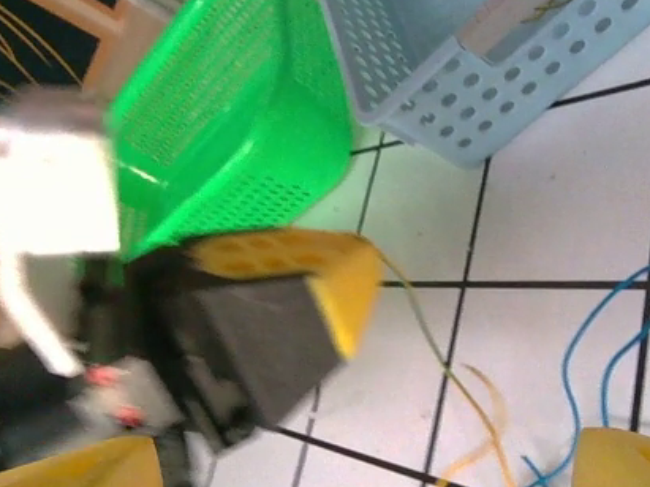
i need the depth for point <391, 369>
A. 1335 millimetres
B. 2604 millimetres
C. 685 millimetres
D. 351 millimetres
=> D.
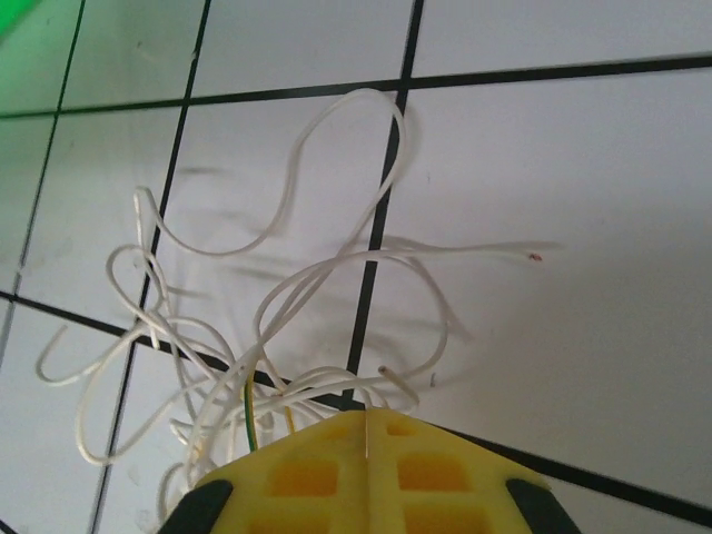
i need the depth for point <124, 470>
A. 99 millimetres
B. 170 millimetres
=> B.
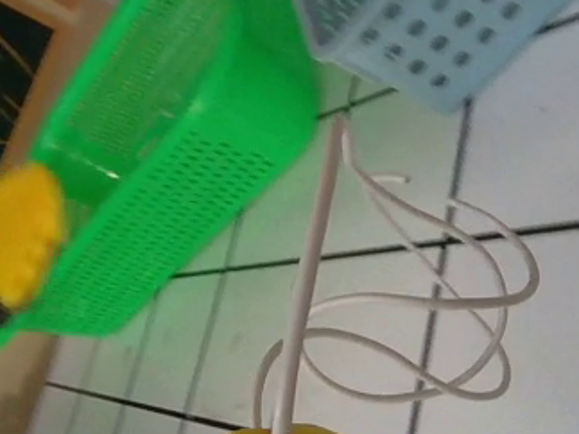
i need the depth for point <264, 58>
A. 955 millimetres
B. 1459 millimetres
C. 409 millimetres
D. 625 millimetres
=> C.
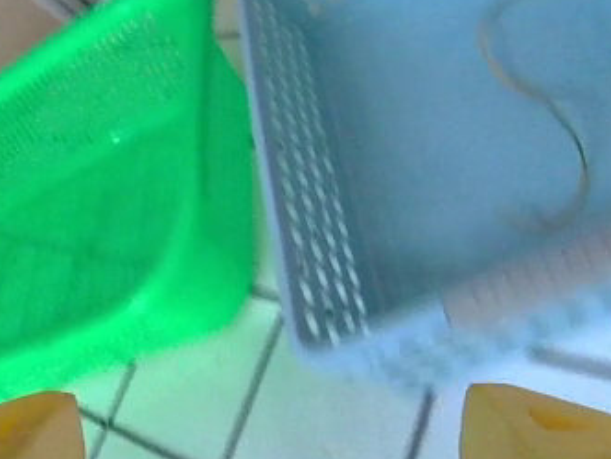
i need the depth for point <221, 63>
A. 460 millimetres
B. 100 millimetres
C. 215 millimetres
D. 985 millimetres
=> A.
